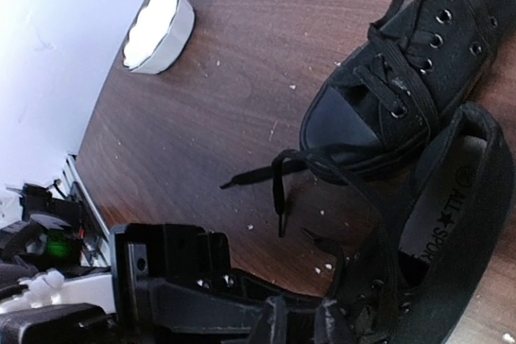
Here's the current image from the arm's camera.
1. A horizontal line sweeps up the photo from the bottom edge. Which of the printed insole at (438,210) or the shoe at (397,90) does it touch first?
The printed insole.
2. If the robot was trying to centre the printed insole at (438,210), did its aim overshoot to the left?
Yes.
